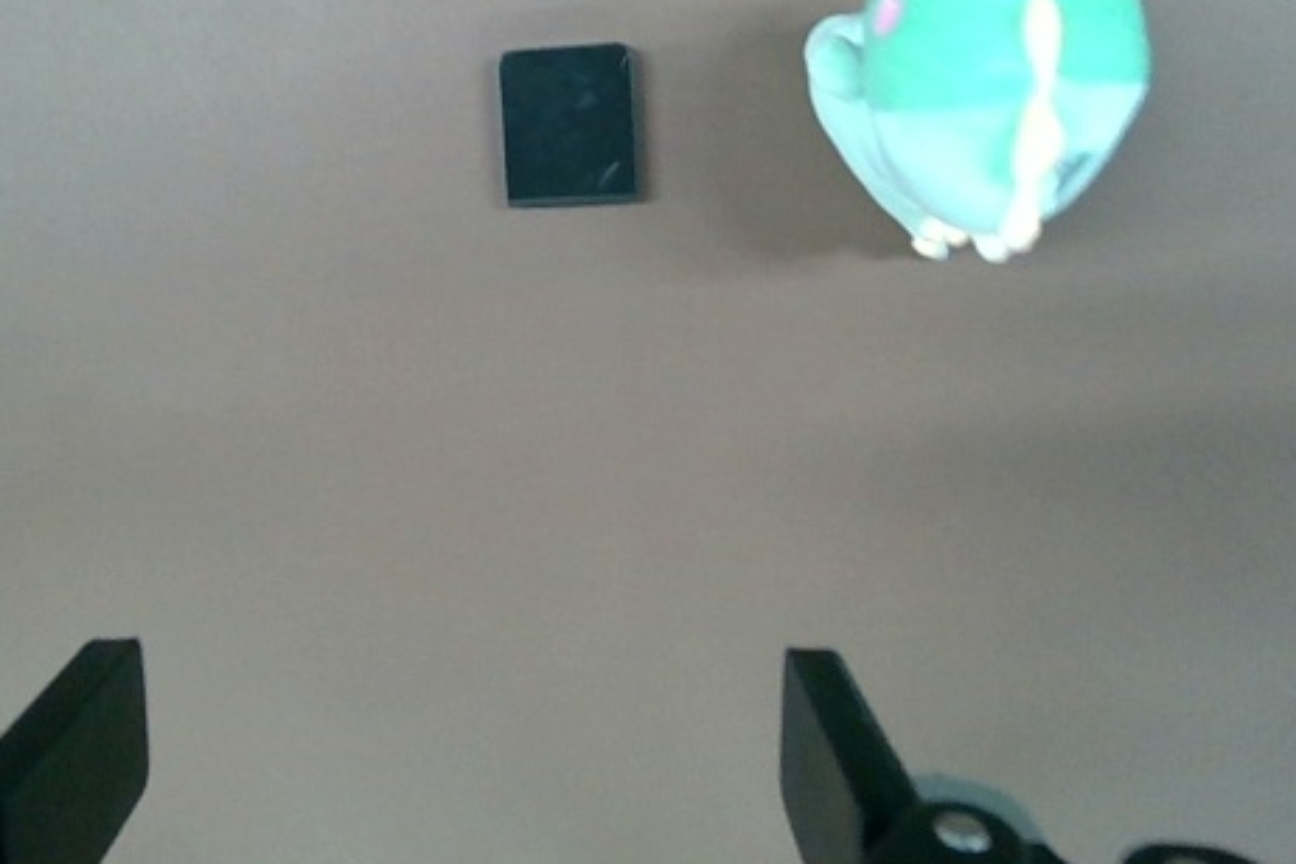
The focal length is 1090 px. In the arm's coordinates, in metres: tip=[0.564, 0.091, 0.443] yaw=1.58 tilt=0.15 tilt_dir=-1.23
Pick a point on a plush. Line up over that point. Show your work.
Plush: at (983, 85)
Where the gripper would land: (629, 256)
Gap right in the image: about 0.138 m
Gap up in the image: about 0.090 m
Image right, in the arm's axes = (cos(yaw), sin(yaw)) = (cos(1.58), sin(1.58)) = (-0.009, 1.000)
Image up, in the arm's axes = (-sin(yaw), cos(yaw)) = (-1.000, -0.009)
Move = gap right * image right + gap up * image up = 0.138 * (-0.009, 1.000) + 0.090 * (-1.000, -0.009) = (-0.091, 0.137) m
Target = tip + move = (0.564, 0.091) + (-0.091, 0.137) = (0.473, 0.228) m
Distance to move = sqrt((-0.091)^2 + 0.137^2) = 0.164 m
Lined up to begin with (within 0.02 m)? 0.164 >= 0.02, so no
